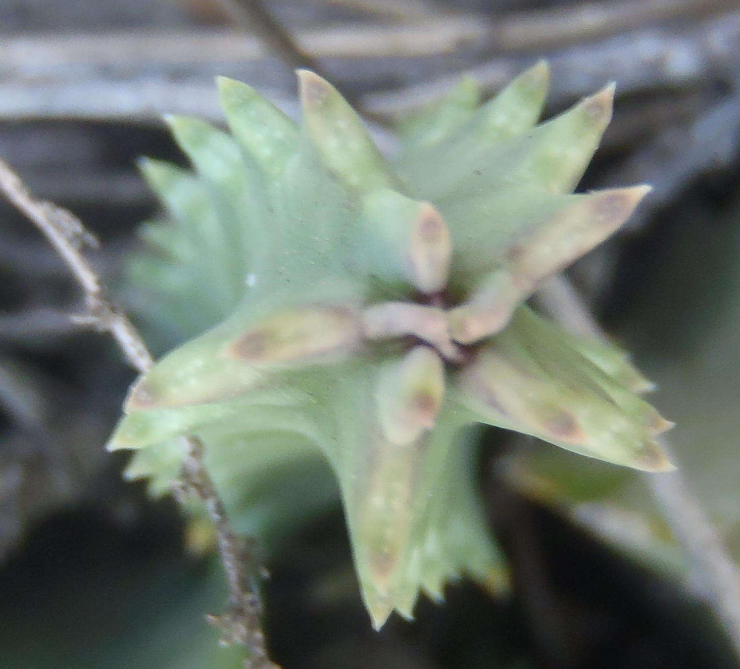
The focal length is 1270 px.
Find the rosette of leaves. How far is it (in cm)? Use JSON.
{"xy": [377, 320], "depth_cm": 4.2}
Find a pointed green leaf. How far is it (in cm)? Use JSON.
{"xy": [341, 135], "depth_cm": 4.5}
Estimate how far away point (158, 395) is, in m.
0.044
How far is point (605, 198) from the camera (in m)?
0.043
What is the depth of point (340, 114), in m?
0.045
